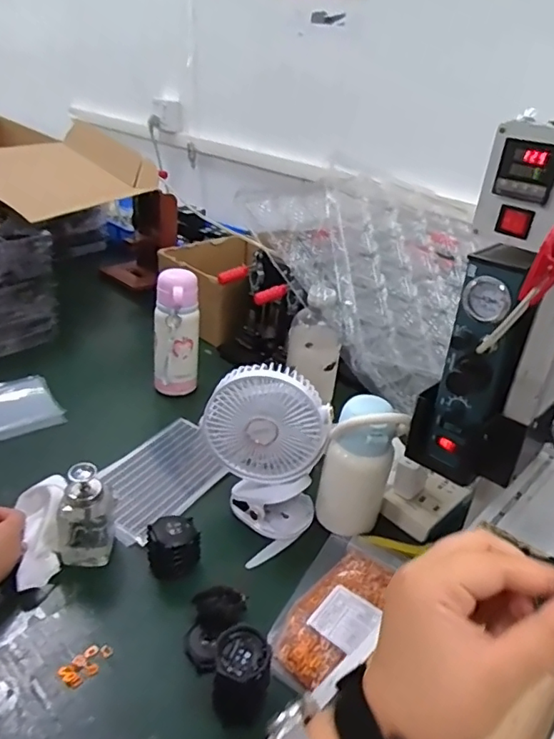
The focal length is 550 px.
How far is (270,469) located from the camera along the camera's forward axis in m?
0.701

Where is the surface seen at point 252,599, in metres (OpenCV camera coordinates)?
(-0.027, 0.254, 0.604)

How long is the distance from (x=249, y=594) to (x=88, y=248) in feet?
4.105

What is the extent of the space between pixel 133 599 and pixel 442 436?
1.260ft

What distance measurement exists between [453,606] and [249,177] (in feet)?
5.447

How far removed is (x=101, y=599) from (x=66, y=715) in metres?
0.123

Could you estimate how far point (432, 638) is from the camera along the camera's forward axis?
0.804 feet

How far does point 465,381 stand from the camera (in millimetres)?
530

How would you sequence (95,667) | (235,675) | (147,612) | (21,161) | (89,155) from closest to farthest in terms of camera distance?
(235,675) < (95,667) < (147,612) < (21,161) < (89,155)

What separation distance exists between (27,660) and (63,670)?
38 mm

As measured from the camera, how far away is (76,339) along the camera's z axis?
1.180m

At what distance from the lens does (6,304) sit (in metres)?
1.003

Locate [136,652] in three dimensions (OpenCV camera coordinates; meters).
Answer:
(-0.139, 0.280, 0.541)

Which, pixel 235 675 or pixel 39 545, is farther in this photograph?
pixel 39 545

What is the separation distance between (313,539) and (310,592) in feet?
0.308

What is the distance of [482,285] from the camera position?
0.533 meters

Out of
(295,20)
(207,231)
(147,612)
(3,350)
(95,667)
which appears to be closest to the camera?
(95,667)

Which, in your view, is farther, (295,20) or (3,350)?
(295,20)

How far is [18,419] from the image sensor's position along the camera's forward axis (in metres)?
0.840

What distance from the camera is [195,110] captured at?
166.7cm

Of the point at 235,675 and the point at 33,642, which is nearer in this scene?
the point at 235,675

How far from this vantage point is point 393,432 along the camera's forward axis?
0.652 meters

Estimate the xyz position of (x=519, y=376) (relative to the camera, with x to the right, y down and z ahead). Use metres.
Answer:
(0.245, 0.007, 0.553)
